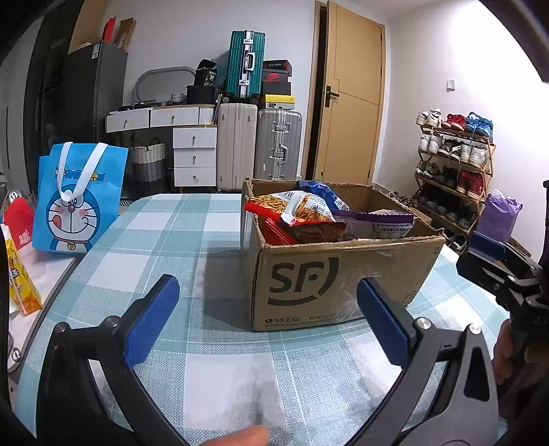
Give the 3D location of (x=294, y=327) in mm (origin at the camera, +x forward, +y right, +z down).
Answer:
(251, 27, 134)

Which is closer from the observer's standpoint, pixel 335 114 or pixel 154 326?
pixel 154 326

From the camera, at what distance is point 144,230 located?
426 millimetres

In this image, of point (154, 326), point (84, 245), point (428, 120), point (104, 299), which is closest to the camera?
point (154, 326)

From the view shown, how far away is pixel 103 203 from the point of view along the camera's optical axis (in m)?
0.453

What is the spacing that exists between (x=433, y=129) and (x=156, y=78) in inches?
120.05

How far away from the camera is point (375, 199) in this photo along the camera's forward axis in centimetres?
38.9

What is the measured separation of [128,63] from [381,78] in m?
3.468

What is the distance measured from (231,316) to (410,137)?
10.003 feet

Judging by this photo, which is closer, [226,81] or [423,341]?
[423,341]

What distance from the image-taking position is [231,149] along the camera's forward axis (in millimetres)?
2045

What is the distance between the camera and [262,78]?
6.213 ft

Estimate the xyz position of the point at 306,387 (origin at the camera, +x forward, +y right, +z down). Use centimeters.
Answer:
(17.9, 3.6, 17.9)

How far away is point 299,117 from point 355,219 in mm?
2104

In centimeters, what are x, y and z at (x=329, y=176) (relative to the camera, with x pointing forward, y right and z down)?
(286.2, 77.0, -63.6)

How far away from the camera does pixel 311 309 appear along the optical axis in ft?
0.771

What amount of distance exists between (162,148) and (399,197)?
2861 mm

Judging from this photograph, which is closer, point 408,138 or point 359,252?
point 359,252

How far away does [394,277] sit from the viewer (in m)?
0.233

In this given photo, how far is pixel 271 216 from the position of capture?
202 millimetres

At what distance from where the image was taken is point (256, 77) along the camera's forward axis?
1820 millimetres

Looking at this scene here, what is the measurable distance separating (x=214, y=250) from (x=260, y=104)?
208.5 cm

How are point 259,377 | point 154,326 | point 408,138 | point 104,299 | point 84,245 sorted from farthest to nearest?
point 408,138
point 84,245
point 104,299
point 259,377
point 154,326
